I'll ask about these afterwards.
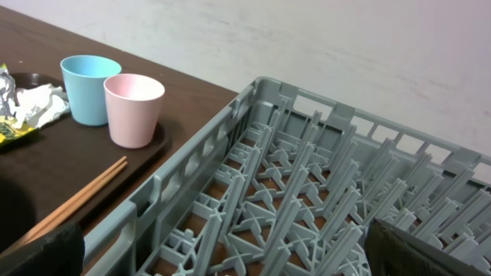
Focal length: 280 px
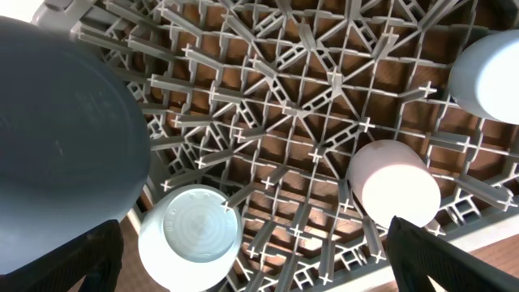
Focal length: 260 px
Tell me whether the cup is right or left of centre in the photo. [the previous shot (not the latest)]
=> left
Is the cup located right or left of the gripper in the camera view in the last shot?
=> right
